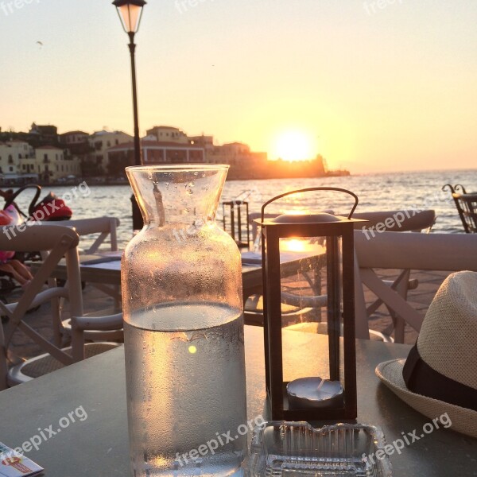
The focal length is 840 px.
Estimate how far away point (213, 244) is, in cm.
50.6
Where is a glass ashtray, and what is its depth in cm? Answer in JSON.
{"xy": [318, 451], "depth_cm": 51.6}
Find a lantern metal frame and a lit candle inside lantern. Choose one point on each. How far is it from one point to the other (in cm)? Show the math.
Lantern metal frame: pixel (332, 311), depth ~ 59.8 cm
Lit candle inside lantern: pixel (314, 393), depth ~ 58.6 cm
Gap in the image plane ~ 5.8 cm
Depth gap = 59.8 - 58.6 = 1.2 cm
Total distance = sqrt(gap in the image plane**2 + depth gap**2) = sqrt(5.8**2 + 1.2**2) = 5.9 cm
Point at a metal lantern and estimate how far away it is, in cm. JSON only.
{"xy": [315, 299], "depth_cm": 61.5}
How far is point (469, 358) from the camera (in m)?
0.57
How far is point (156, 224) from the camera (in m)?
0.51
